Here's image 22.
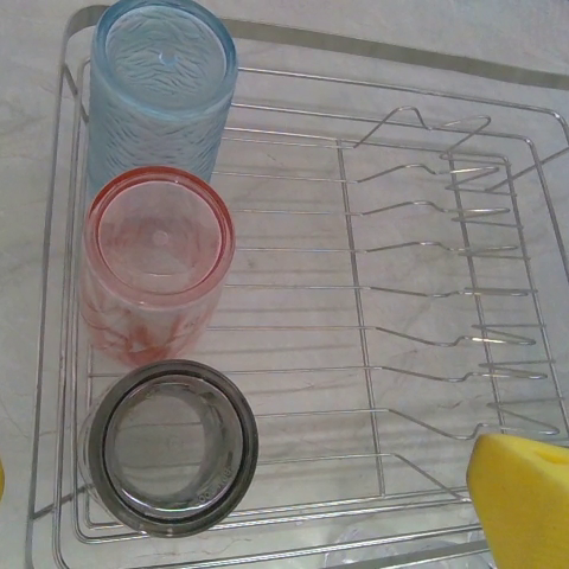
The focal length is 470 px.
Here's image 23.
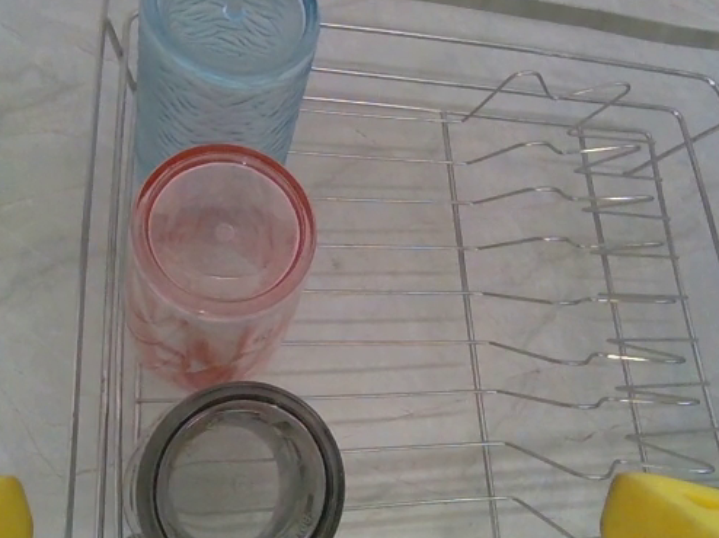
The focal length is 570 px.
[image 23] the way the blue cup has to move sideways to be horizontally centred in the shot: right.
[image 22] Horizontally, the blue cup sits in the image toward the left.
